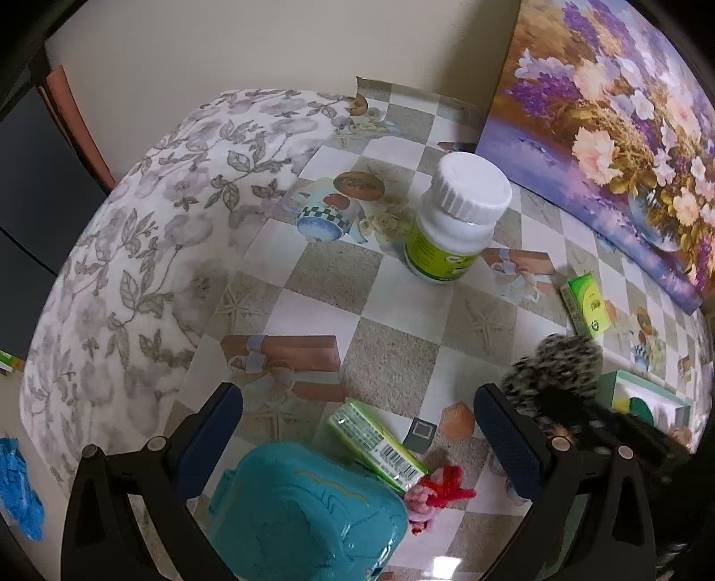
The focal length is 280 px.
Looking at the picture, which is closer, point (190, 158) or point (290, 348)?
point (290, 348)

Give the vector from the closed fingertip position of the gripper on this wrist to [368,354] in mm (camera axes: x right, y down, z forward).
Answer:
(10, 0, 73)

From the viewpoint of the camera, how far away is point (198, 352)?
7.75 inches

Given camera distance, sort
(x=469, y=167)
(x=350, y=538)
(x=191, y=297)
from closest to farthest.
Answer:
1. (x=350, y=538)
2. (x=469, y=167)
3. (x=191, y=297)

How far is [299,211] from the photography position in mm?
251

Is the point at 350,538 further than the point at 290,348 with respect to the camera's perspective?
No

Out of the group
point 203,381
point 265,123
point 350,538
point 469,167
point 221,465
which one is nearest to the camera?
point 350,538

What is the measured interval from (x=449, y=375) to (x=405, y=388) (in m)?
0.037

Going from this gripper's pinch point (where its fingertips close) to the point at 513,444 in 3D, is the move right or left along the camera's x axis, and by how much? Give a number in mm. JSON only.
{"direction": "right", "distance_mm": 54}

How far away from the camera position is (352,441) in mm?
137

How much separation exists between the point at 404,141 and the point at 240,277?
0.261m

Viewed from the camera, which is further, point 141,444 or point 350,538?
point 141,444

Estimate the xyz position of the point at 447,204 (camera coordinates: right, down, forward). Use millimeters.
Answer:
(53, -60, 146)

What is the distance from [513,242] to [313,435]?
0.263 m

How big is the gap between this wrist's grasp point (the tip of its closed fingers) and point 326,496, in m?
0.058

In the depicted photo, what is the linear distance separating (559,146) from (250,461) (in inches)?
16.14

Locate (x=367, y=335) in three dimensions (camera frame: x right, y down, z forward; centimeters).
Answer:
(0.8, 2.1, 20.9)

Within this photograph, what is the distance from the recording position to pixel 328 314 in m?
0.214

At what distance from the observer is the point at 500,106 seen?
0.718ft

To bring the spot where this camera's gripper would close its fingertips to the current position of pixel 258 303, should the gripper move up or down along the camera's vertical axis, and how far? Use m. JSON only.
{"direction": "up", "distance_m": 0.038}

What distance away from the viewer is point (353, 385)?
19.5cm

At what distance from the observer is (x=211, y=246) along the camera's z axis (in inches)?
9.20

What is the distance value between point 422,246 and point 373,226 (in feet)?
0.237

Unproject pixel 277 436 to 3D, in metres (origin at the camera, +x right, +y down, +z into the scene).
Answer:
(-0.057, 0.094, 0.179)

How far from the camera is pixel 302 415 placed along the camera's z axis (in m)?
0.185

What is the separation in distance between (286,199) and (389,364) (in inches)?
7.35

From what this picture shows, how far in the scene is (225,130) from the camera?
309 millimetres
